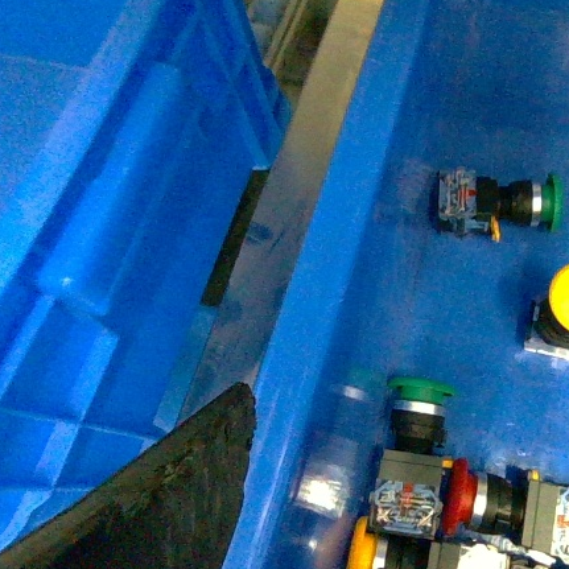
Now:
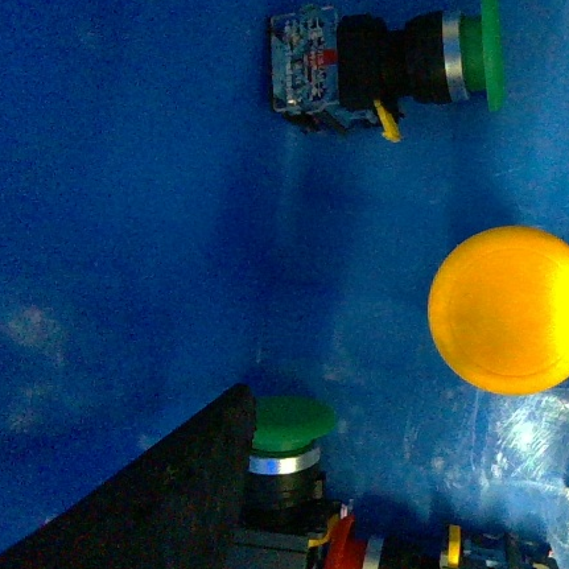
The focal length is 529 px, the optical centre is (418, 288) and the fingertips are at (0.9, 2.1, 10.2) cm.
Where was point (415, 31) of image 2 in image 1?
[515, 187]
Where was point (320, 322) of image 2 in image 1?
[441, 342]
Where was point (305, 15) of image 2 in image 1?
[459, 171]
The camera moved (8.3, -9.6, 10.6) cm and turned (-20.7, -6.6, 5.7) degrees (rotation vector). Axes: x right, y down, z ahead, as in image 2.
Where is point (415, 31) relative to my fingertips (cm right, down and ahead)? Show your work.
Same point in image 1: (515, 187)
Lens distortion: small
Corrected for the turn = (515, 187) rotated by (20.7, 6.6, -5.7) degrees = (578, -58)
Parallax in x = 578 − 415 = 163 px
Pixels from centre = 578 − 418 = 160 px
Depth = (focal length × move right − pixels from centre × move ahead) / parallax = (529 × 8.3 − 160 × 10.6) / 163 = (4390.7 − 1696) / 163 = 2694.7 / 163 = 16.5 cm
Right of the camera = (x − centre x) × depth / focal length = (415 − 418) × 16.5 / 529 = -0.1 cm
Down from the camera = (y − centre y) × depth / focal length = (31 − 288) × 16.5 / 529 = -8.0 cm
Offset = (right, down, depth) − fingertips = (-0.1, -8.0, 16.5) − (0.9, 2.1, 10.2) = (-1.0, -10.1, 6.3) cm
Between the fingers? no
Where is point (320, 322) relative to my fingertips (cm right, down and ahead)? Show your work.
Same point in image 1: (441, 342)
Lens distortion: small
Corrected for the turn = (441, 342) rotated by (20.7, 6.6, -5.7) degrees = (500, 141)
Parallax in y = 141 − 322 = -181 px
Pixels from centre = 141 − 288 = -147 px
Depth = (focal length × move down − pixels from centre × move ahead) / parallax = (529 × (-9.6) − (-147) × 10.6) / (-181) = (-5078.4 − (-1558.2)) / (-181) = -3520.2 / (-181) = 19.4 cm
Right of the camera = (x − centre x) × depth / focal length = (320 − 418) × 19.4 / 529 = -3.6 cm
Down from the camera = (y − centre y) × depth / focal length = (322 − 288) × 19.4 / 529 = 1.2 cm
Offset = (right, down, depth) − fingertips = (-3.6, 1.2, 19.4) − (0.9, 2.1, 10.2) = (-4.5, -0.9, 9.2) cm
Between the fingers? no
